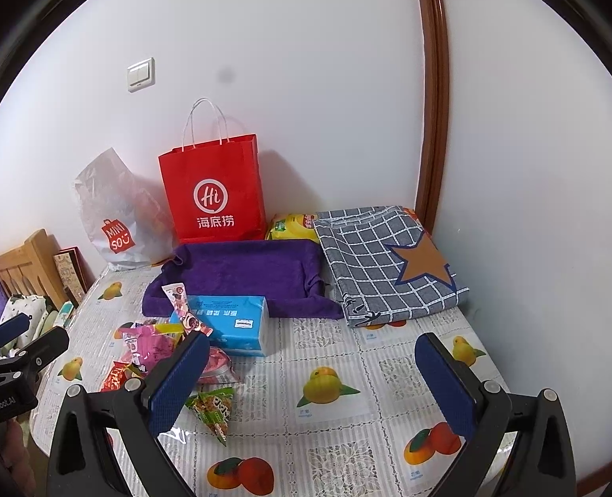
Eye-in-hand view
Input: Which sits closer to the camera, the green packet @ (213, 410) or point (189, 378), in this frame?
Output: Point (189, 378)
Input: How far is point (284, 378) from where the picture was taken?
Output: 12.3 inches
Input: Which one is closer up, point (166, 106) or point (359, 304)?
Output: Point (359, 304)
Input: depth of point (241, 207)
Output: 21.1 inches
